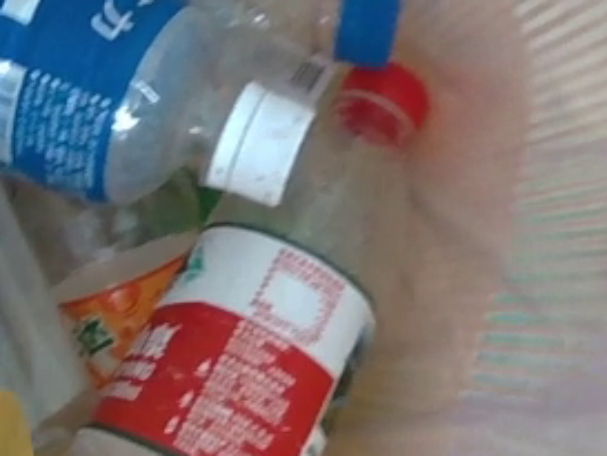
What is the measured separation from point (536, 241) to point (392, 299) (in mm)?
68

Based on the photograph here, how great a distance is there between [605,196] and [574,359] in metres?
0.037

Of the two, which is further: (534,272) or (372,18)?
(372,18)

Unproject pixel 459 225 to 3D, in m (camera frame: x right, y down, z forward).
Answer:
(0.047, -0.001, 0.258)

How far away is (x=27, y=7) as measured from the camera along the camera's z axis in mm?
219

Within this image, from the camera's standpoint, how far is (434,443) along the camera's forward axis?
22.5 centimetres

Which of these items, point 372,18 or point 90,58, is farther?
point 372,18

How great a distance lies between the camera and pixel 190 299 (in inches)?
9.64

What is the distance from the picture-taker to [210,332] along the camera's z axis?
0.775ft

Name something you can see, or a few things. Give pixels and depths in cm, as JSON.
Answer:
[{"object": "blue-label bottle", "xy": [54, 74], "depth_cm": 21.7}]

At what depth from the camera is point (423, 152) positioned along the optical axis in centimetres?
29.3

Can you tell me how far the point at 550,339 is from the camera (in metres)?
0.198

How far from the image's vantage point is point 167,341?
0.239 metres

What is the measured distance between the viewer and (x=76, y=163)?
22.8 centimetres

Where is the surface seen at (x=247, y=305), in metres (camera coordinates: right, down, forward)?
(-0.014, 0.020, 0.239)

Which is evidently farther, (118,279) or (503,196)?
(118,279)
